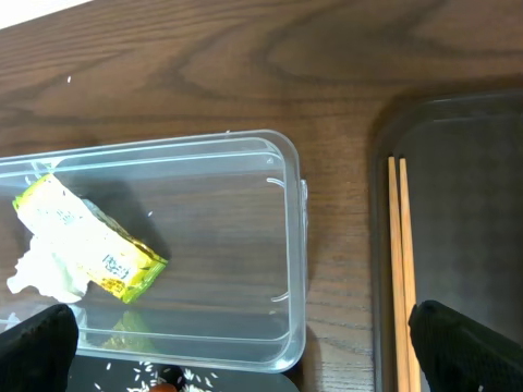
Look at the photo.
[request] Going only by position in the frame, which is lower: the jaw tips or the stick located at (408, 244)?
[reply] The jaw tips.
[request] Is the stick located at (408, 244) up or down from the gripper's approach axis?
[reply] Down.
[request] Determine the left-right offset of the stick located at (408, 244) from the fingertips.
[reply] 11.9 centimetres to the right.
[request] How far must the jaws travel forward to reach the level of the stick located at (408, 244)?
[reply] 14.3 centimetres.
